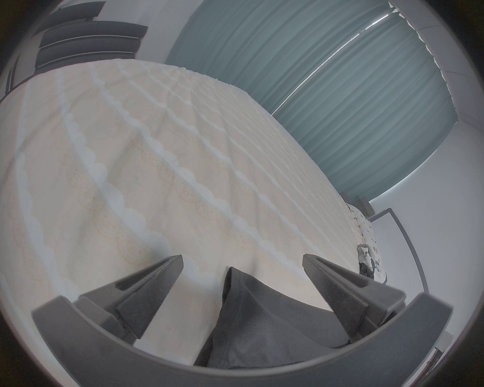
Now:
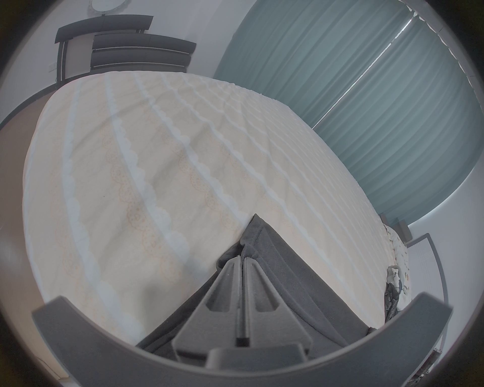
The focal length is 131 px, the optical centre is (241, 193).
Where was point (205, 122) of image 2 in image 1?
[136, 127]
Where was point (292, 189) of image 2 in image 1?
[263, 205]
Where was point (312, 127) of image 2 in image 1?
[272, 113]
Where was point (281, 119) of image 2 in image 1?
[240, 108]
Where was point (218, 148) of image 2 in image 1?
[155, 170]
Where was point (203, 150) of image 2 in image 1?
[131, 182]
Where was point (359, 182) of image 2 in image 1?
[319, 165]
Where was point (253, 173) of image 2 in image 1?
[211, 200]
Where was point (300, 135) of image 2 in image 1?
[262, 125]
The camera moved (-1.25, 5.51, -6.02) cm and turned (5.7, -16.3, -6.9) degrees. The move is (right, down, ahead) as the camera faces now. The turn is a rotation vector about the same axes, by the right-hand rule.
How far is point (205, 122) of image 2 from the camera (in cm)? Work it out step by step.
In image 1: (136, 127)
Lens distortion: too large to triangulate
Depth by eye ≈ 23.3 cm
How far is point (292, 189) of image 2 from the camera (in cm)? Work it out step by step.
In image 1: (263, 205)
Lens distortion: small
Without the rotation = (263, 205) rotated by (-5.7, 16.3, 6.9) degrees = (302, 225)
Disparity in y = 225 - 189 = 36 px
Pixels from centre = 225 - 193 = 32 px
Depth = (focal length * move down - pixels from centre * move ahead) / disparity = (131 * 5.51 - 32 * (-6.02)) / 36 = (721.81 - (-192.64)) / 36 = 914.45 / 36 = 25.4 cm
